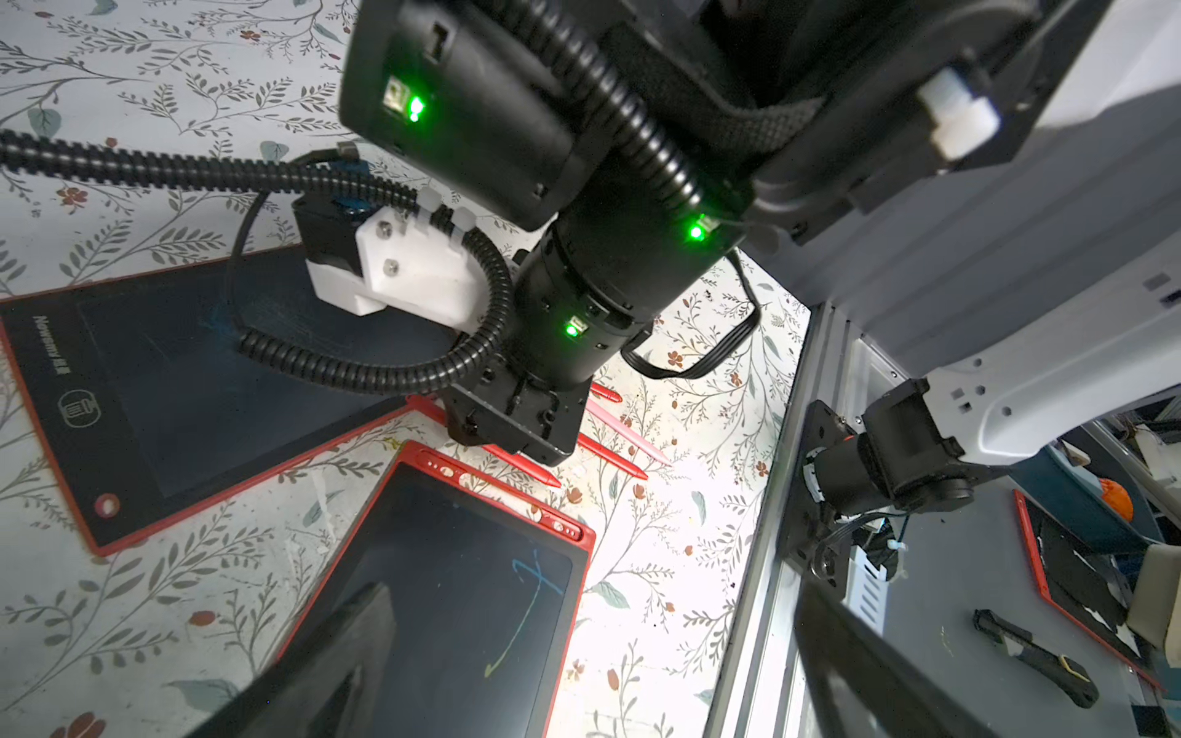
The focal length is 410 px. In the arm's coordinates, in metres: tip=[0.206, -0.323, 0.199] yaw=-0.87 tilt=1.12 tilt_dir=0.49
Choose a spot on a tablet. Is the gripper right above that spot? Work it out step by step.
Tablet: at (460, 607)
Going straight down, the gripper lands at: (460, 645)
Error right in the image ≈ -0.004 m
Error up in the image ≈ 0.017 m
Image right, in the arm's axes = (cos(yaw), sin(yaw)) = (cos(-0.87), sin(-0.87)) = (0.645, -0.764)
Image up, in the arm's axes = (-sin(yaw), cos(yaw)) = (0.764, 0.645)
Move = error right × image right + error up × image up = -0.004 × (0.645, -0.764) + 0.017 × (0.764, 0.645) = (0.010, 0.014) m
Target = tip + move = (0.206, -0.323) + (0.010, 0.014) = (0.216, -0.309) m
Length of the move = √(0.010² + 0.014²) = 0.017 m
Lined up (within 0.02 m)? 0.017 < 0.02, so yes
